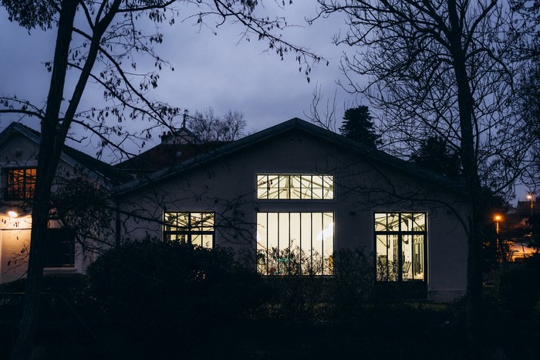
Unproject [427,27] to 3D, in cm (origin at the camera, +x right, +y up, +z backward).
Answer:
(259, 250, -847)

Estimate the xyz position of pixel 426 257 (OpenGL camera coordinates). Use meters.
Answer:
(4.82, -2.38, -15.87)

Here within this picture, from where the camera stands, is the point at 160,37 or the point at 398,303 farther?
the point at 398,303

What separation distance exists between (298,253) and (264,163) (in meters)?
5.21

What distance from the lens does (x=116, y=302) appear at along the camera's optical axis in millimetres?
7695

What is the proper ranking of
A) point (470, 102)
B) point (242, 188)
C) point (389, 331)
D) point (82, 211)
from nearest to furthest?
point (82, 211) < point (470, 102) < point (389, 331) < point (242, 188)

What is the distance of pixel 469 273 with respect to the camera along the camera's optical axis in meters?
8.00

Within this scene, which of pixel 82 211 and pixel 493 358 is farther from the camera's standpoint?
pixel 493 358

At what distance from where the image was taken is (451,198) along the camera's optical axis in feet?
51.2

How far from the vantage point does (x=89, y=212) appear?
587 cm

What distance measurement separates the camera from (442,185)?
331 inches

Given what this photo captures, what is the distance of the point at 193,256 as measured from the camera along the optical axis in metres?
8.25

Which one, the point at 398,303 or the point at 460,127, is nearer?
the point at 460,127

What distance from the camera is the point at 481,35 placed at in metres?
8.12

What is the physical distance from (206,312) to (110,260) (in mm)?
1647

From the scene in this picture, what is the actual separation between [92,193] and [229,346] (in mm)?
3903

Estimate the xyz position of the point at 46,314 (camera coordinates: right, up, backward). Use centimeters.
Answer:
(-368, -222, -852)

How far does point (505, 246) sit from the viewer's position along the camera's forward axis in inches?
344

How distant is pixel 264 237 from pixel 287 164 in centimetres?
239

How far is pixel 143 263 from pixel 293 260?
11.9ft

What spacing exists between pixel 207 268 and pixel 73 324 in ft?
6.99

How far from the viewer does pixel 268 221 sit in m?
15.9

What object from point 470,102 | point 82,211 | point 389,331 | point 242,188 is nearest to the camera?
point 82,211
